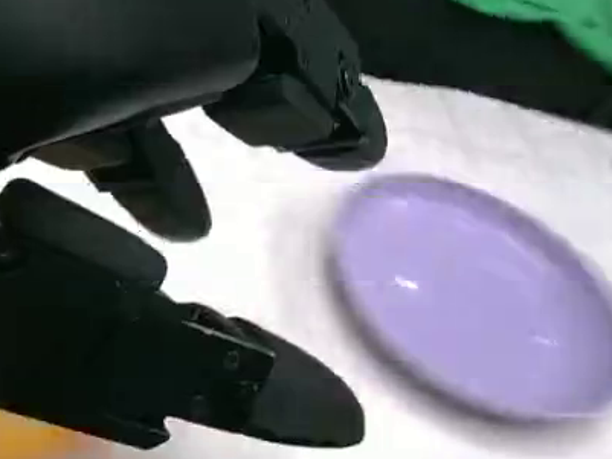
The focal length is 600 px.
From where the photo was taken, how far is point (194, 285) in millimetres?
325

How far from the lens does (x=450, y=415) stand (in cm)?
32.5

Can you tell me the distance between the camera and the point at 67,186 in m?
0.347

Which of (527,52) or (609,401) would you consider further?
(527,52)

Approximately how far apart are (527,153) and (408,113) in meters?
0.131

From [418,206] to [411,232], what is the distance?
0.027m

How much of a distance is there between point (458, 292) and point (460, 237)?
54mm

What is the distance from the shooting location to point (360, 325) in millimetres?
349

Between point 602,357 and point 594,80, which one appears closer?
point 602,357

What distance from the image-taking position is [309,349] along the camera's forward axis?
0.323 metres

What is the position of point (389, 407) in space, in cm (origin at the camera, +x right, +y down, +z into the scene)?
(4.3, 9.3, 31.4)

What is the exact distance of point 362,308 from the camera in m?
0.340

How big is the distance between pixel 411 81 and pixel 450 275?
0.291 m

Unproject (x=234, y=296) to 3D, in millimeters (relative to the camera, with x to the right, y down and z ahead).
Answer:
(-40, 37, 330)

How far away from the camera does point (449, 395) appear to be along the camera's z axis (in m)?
0.335

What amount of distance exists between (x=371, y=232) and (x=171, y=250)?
13.6 cm

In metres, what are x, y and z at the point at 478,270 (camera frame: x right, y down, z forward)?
(0.117, 0.028, 0.417)

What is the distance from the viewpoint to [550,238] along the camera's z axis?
44.2 cm

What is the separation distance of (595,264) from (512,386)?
0.196 meters

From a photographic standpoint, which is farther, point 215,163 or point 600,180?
point 600,180

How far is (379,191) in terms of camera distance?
423 millimetres
